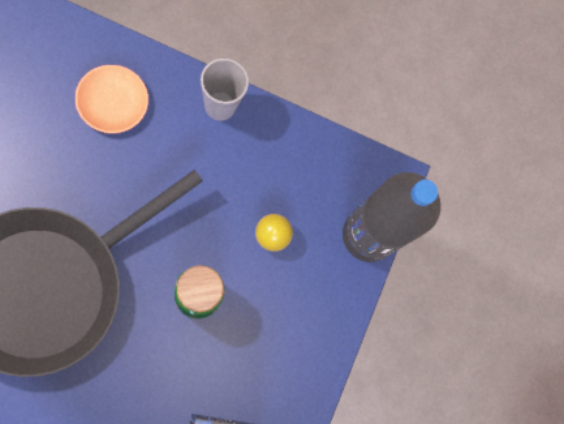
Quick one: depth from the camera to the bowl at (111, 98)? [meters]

1.34 metres.

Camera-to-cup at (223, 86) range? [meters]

1.35 metres.

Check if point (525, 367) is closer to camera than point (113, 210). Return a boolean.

False

